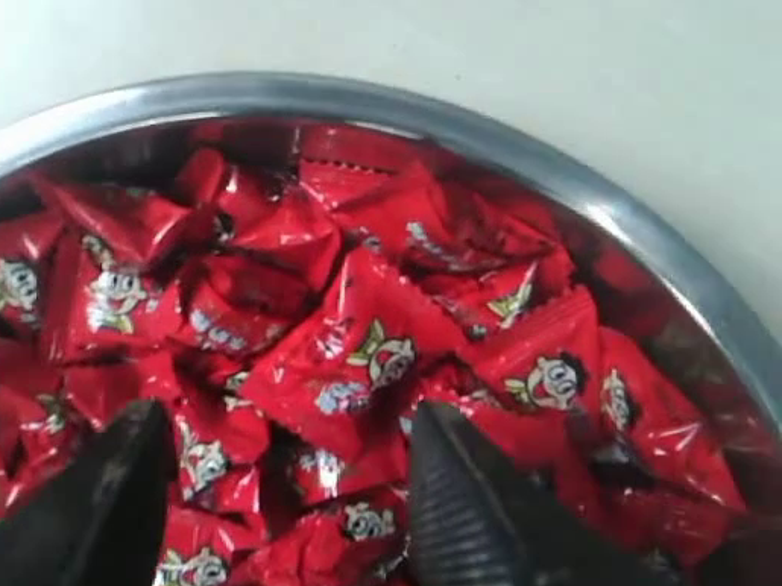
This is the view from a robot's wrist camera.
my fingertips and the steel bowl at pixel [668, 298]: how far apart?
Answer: approx. 7.1 cm
